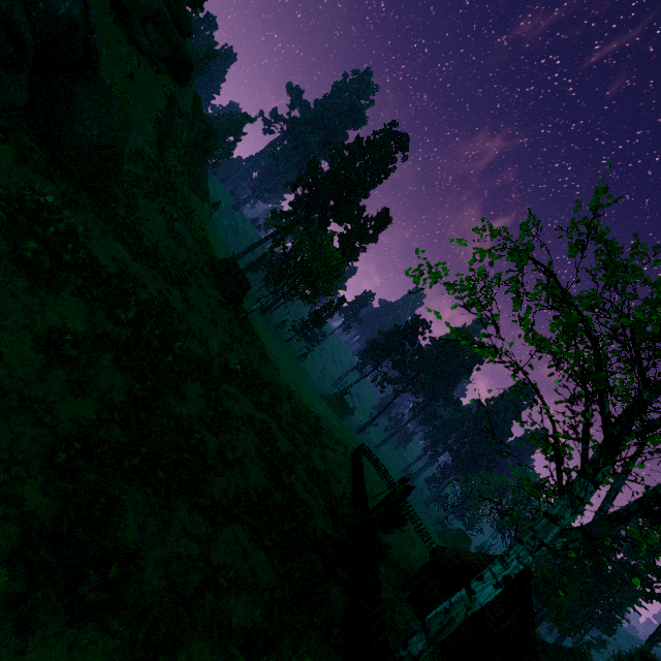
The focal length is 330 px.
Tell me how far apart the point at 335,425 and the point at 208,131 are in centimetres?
3597

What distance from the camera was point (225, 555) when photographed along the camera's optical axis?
7.95m

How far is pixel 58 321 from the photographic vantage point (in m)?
8.08

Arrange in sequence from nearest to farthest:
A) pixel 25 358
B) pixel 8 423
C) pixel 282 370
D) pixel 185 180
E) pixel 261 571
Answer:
pixel 8 423 < pixel 25 358 < pixel 261 571 < pixel 185 180 < pixel 282 370

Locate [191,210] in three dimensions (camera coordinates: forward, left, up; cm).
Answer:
(3141, 1320, 1143)

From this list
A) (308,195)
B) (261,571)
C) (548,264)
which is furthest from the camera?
(308,195)

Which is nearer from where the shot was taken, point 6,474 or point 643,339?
point 6,474

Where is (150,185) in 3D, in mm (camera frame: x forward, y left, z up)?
(19906, 10855, 8740)

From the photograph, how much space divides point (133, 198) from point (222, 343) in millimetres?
9085

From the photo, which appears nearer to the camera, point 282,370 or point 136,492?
point 136,492

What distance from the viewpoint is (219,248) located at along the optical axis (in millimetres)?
54938

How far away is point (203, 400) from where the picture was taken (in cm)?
1212

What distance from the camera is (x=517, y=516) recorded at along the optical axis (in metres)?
64.2

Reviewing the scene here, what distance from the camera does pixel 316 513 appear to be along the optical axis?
1379cm

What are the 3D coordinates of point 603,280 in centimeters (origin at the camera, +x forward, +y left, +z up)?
(799, -660, 121)

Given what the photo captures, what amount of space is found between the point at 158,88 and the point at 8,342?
24.1m

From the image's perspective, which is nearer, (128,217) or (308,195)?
(128,217)

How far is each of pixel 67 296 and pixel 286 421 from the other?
562 inches

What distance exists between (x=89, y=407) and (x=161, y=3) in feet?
83.1

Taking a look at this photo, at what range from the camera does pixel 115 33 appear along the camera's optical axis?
19141 mm

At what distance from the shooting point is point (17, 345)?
6945 mm

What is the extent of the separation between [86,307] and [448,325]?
10854mm

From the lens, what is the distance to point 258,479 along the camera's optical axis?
1159cm
